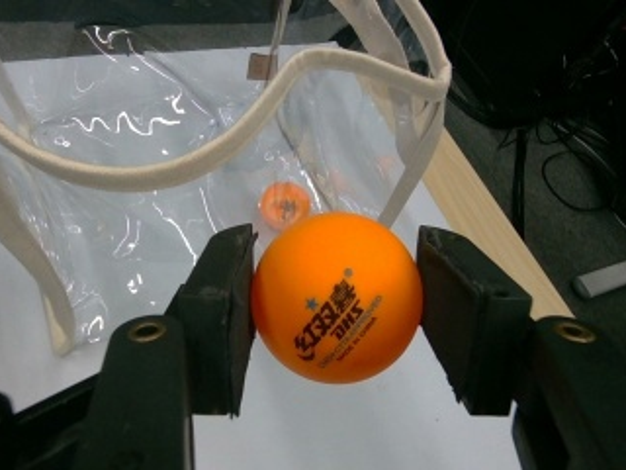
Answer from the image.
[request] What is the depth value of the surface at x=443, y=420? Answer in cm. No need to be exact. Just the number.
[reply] 32
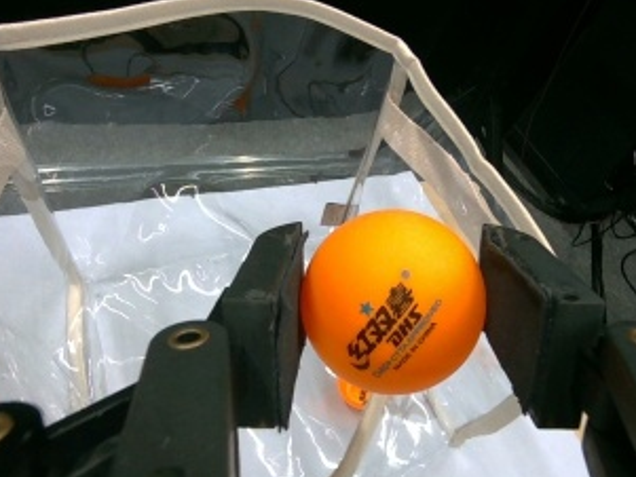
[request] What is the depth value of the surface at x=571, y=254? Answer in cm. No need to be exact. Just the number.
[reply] 140
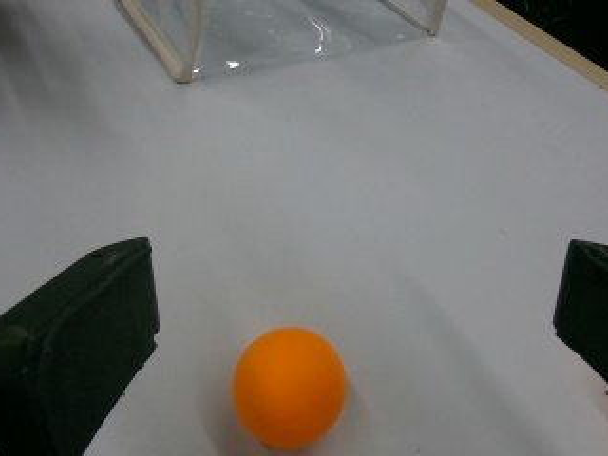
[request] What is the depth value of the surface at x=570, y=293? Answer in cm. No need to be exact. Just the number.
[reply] 8
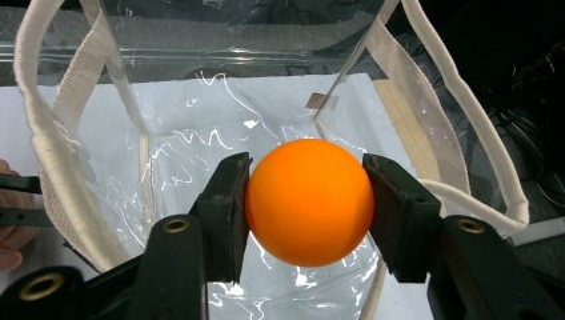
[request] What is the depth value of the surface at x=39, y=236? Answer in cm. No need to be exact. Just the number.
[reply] 26
